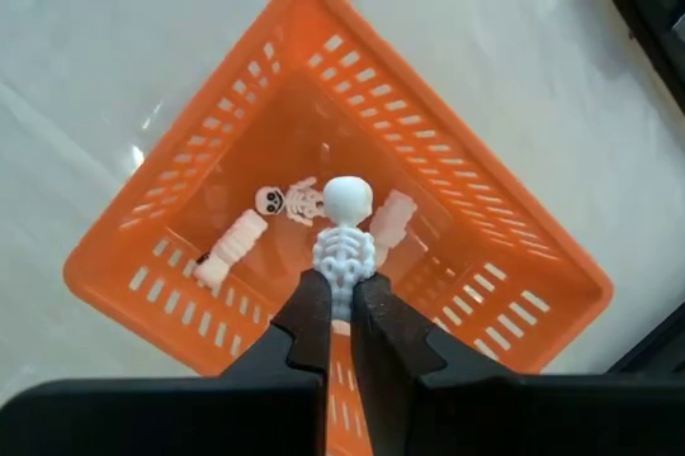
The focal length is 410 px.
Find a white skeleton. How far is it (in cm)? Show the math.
Location: (345, 246)
Edges: (344, 177), (344, 319)
Size in pixels = 319 - 177 = 142 px
True size ≈ 3.8 cm
Distance = focal length × true size / size in pixels = 410 × 3.8 / 142 = 11.0 cm
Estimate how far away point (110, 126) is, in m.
0.162
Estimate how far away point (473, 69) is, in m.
0.176
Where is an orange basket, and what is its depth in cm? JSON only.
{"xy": [315, 107], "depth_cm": 16.7}
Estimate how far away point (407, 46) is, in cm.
17.0
